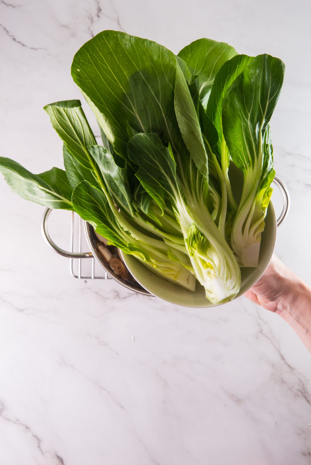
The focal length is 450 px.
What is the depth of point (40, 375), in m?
0.933
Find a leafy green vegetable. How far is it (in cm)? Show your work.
Position in the image: (252, 148)
Opposite edges: (246, 265), (257, 56)
Size in the image = sqrt((257 - 246)^2 + (265 - 56)^2) = 209 px
Actual size: about 25.3 cm
Distance = focal length * actual size / size in the image = 450 * 25.3 / 209 = 54.5 cm
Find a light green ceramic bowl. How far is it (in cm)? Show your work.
Position in the image: (199, 292)
Opposite edges: (153, 294), (276, 227)
Size in the image = sqrt((276 - 153)^2 + (294 - 227)^2) = 140 px
Actual size: about 17.9 cm
Distance = focal length * actual size / size in the image = 450 * 17.9 / 140 = 57.5 cm
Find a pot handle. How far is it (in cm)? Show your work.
Position in the image: (54, 245)
Opposite edges: (41, 223), (90, 258)
Size in the image = sqrt((90 - 41)^2 + (258 - 223)^2) = 60 px
Actual size: about 10.1 cm
Distance = focal length * actual size / size in the image = 450 * 10.1 / 60 = 75.8 cm
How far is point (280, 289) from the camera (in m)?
0.764
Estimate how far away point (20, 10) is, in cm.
91.9
